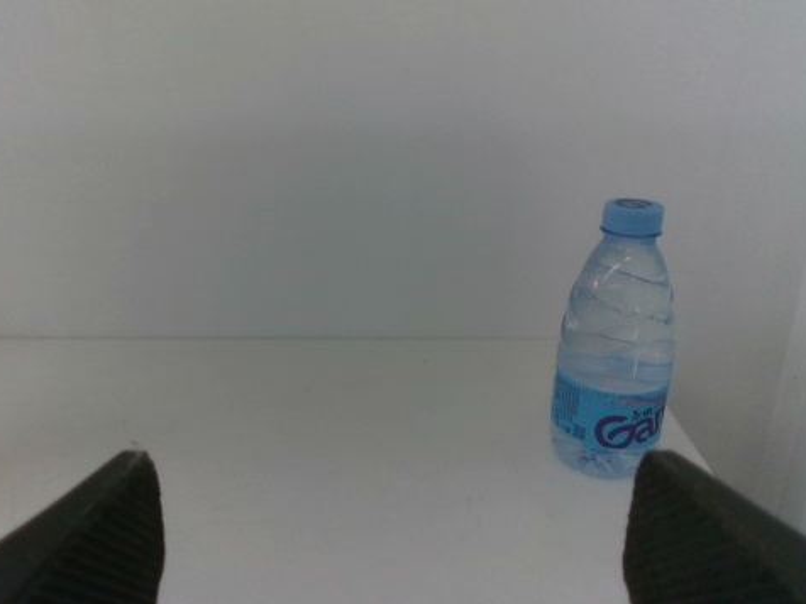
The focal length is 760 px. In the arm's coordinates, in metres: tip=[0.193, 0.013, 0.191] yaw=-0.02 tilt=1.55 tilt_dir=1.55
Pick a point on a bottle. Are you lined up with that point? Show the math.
Bottle: pixel (617, 344)
Going straight down, the gripper lands: below the image
Error right in the image ≈ 0.143 m
Error up in the image ≈ 0.301 m
Image right, in the arm's axes = (cos(yaw), sin(yaw)) = (cos(-0.02), sin(-0.02)) = (1.000, -0.020)
Image up, in the arm's axes = (-sin(yaw), cos(yaw)) = (0.020, 1.000)
Move = error right · image right + error up · image up = 0.143 · (1.000, -0.020) + 0.301 · (0.020, 1.000) = (0.149, 0.298) m
Goal = tip + move = (0.193, 0.013) + (0.149, 0.298) = (0.342, 0.311) m
Distance to move = √(0.149² + 0.298²) = 0.333 m
Lined up (within 0.02 m)? 0.333 ≥ 0.02, so no
